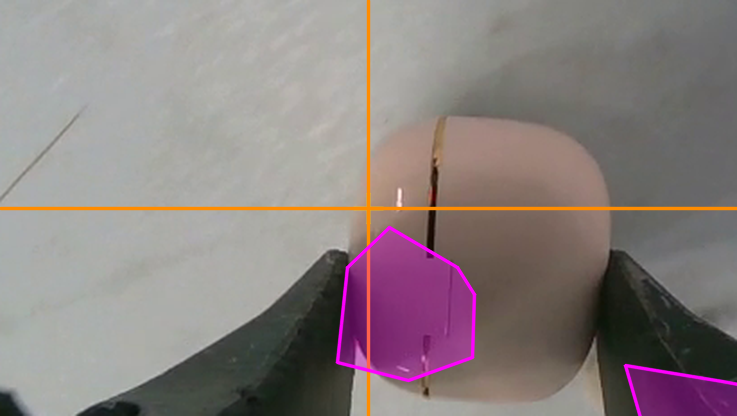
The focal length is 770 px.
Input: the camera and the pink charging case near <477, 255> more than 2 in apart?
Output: yes
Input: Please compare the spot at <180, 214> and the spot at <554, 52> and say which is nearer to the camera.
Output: the spot at <554, 52>
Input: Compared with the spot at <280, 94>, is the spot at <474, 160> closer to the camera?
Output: yes
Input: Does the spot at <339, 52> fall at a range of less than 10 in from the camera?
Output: yes
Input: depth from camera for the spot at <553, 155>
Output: approximately 4.7 in
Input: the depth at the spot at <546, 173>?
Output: approximately 4.7 in
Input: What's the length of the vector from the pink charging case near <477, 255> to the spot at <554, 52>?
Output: approximately 1.6 in
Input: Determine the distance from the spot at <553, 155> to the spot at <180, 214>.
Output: approximately 3.3 in
